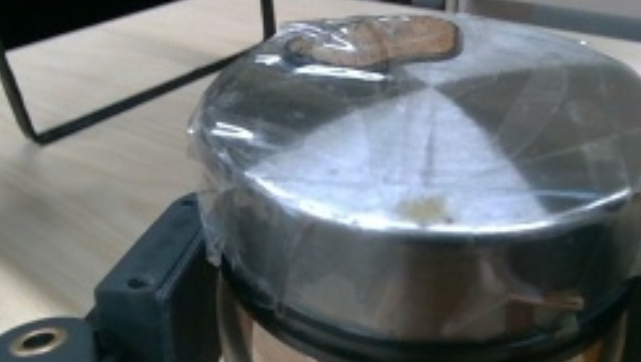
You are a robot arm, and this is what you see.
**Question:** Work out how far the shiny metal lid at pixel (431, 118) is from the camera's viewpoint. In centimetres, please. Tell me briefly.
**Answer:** 7.4 centimetres.

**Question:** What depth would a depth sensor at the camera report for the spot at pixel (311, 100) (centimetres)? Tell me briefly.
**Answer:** It's 7.9 centimetres away.

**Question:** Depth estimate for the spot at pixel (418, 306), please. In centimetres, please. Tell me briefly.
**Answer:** Roughly 6.1 centimetres from the viewpoint.

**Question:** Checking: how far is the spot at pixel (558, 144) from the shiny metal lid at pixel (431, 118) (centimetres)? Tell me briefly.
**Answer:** approx 1.6 centimetres

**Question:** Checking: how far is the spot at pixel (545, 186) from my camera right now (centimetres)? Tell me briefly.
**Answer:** 6.3 centimetres or so.

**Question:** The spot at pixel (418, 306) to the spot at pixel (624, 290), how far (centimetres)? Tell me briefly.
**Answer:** My estimate is 3.2 centimetres.

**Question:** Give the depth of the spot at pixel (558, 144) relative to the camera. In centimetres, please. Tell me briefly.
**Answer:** Maybe 6.9 centimetres.

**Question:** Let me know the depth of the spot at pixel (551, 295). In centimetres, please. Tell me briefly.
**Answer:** I'd say 6.3 centimetres.

